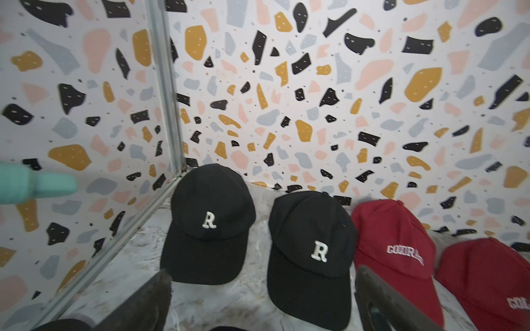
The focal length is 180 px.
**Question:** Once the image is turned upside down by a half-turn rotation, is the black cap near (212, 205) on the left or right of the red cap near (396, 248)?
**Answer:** Right.

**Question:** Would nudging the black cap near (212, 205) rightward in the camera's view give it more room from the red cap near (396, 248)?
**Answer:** No.

